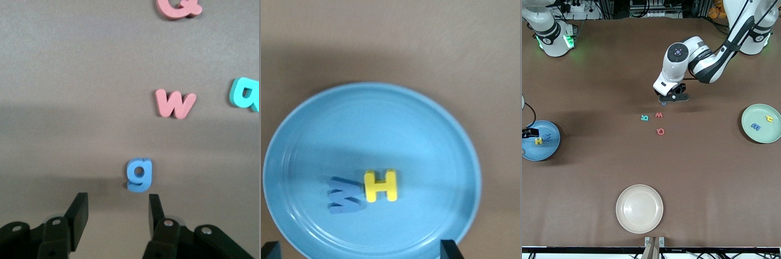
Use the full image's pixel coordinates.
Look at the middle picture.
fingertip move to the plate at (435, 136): right 0.062 m, up 0.057 m and forward 0.090 m
